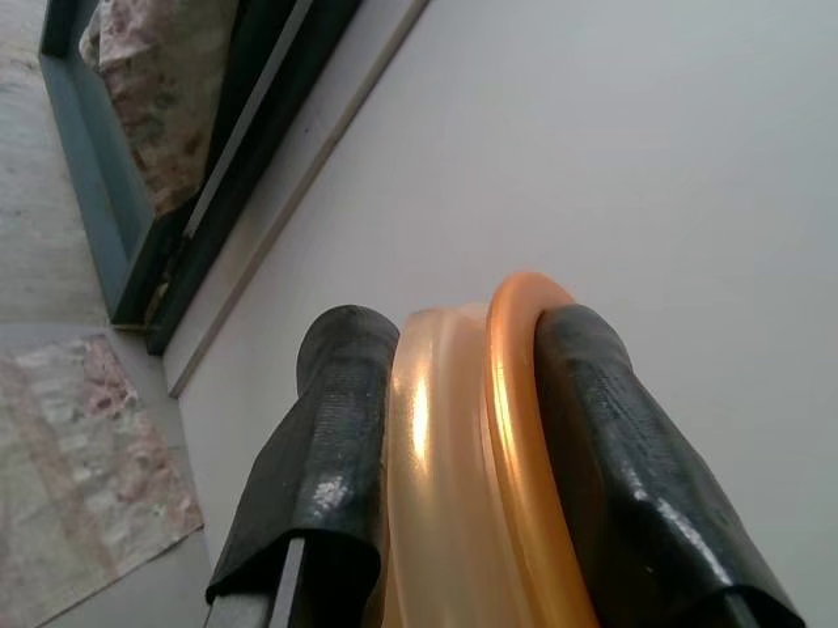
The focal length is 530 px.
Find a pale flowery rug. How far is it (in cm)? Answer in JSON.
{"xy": [97, 500], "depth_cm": 76.7}
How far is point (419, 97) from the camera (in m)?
0.537
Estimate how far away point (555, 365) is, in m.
0.077
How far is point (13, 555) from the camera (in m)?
0.676
